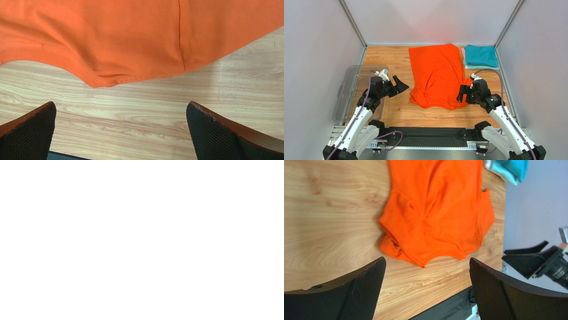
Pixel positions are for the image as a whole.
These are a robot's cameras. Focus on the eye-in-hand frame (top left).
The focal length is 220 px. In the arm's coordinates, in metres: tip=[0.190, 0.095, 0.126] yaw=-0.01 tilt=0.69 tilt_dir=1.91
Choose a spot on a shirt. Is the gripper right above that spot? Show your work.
Shirt: at (138, 11)
Going straight down, the gripper lands at: (150, 69)
Offset right in the image ≈ -0.014 m
Offset up in the image ≈ 0.066 m
Image right, in the arm's axes = (cos(yaw), sin(yaw)) = (cos(-0.01), sin(-0.01)) = (1.000, -0.010)
Image up, in the arm's axes = (-sin(yaw), cos(yaw)) = (0.010, 1.000)
Move = offset right · image right + offset up · image up = -0.014 · (1.000, -0.010) + 0.066 · (0.010, 1.000) = (-0.013, 0.066) m
Goal = tip + move = (0.190, 0.095) + (-0.013, 0.066) = (0.177, 0.161) m
Length of the move = √((-0.013)² + 0.066²) = 0.067 m
Lined up (within 0.02 m)? 0.067 ≥ 0.02, so no
